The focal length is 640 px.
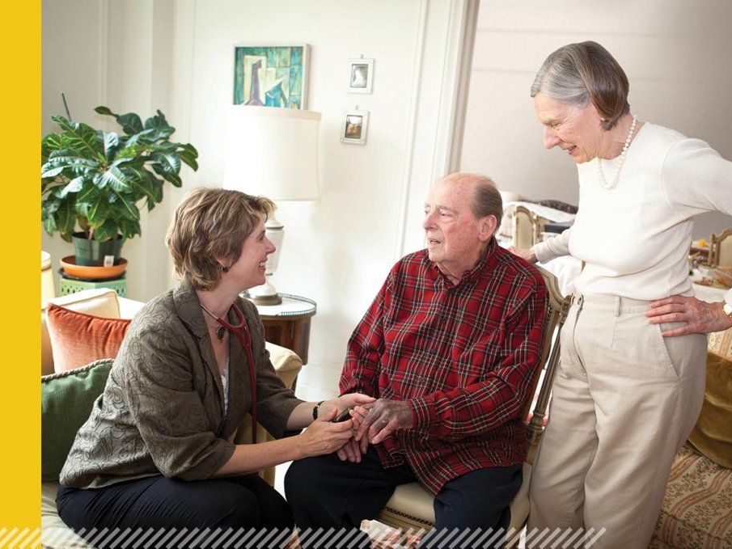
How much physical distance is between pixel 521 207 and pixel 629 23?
2.70m

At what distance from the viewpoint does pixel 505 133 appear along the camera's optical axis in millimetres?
6792

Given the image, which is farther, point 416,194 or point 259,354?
point 416,194

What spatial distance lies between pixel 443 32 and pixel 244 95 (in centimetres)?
122

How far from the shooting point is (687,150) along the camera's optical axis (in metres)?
1.33

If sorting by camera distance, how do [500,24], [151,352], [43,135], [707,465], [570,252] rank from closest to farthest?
[151,352] < [570,252] < [707,465] < [43,135] < [500,24]

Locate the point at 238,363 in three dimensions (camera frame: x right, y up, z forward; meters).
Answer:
(-0.32, -0.22, 1.61)

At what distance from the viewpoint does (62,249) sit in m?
3.99

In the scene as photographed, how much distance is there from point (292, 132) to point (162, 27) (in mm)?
1356

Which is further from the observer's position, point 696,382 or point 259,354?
point 259,354

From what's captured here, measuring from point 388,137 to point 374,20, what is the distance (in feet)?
1.88

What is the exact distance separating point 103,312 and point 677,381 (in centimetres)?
168

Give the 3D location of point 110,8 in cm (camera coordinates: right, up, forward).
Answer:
(-148, 154, 374)

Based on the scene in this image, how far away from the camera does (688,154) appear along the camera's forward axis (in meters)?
1.33

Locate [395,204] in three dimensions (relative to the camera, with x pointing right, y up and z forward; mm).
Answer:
(153, 355, 3251)

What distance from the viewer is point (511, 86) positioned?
6740 mm

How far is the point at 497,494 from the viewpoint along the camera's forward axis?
156cm

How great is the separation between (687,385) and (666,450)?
0.54ft

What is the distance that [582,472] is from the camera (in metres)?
1.60

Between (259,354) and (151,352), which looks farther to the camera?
(259,354)

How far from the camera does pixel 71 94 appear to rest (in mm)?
3874

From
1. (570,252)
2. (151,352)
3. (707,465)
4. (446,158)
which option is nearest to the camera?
(151,352)

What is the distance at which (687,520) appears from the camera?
6.58ft
